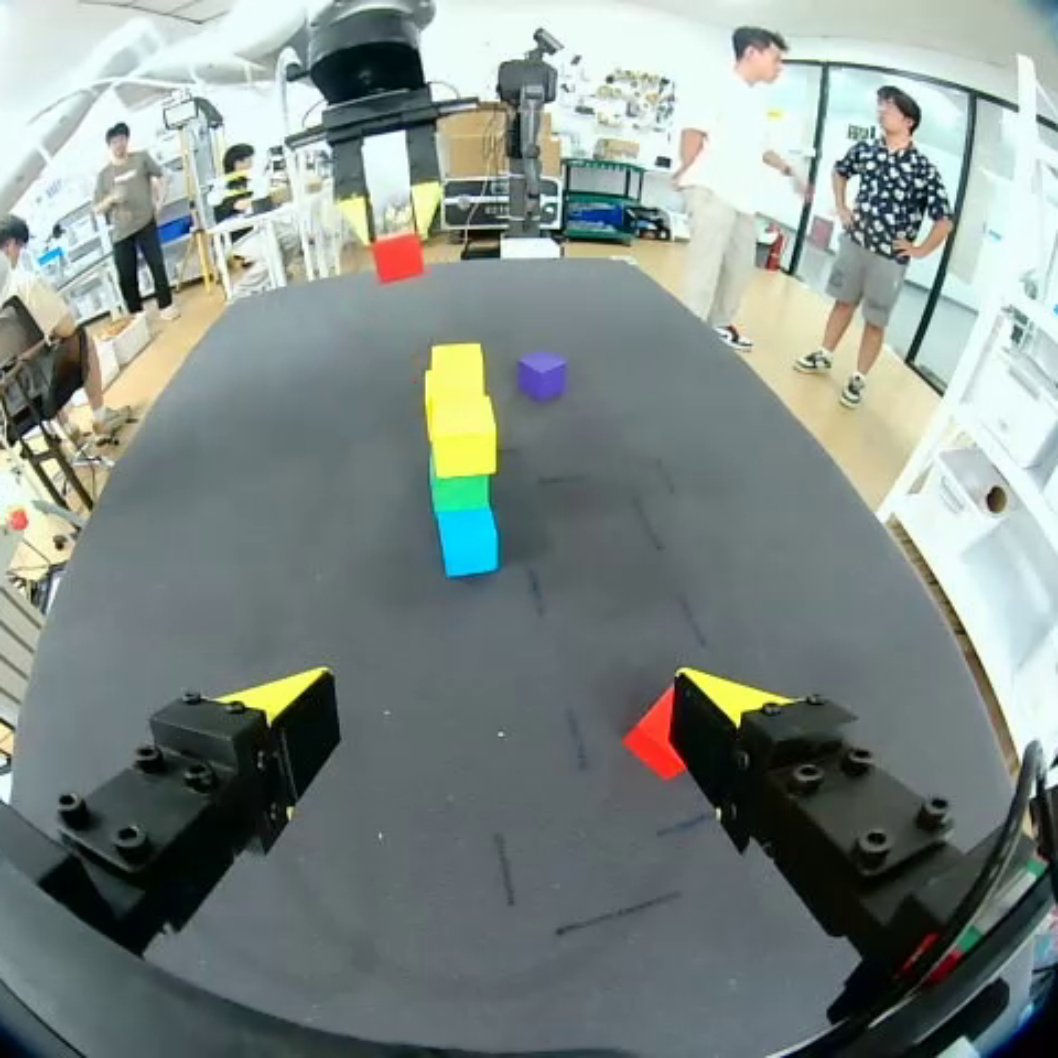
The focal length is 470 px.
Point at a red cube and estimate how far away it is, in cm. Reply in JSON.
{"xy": [397, 254], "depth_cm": 26.3}
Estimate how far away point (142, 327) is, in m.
2.326
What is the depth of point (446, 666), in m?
0.228
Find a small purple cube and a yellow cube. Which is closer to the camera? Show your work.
Small purple cube: pixel (538, 369), depth: about 37.6 cm
Yellow cube: pixel (466, 428), depth: about 21.7 cm
Comparison: 21.7 < 37.6
Answer: yellow cube
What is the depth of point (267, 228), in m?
2.015
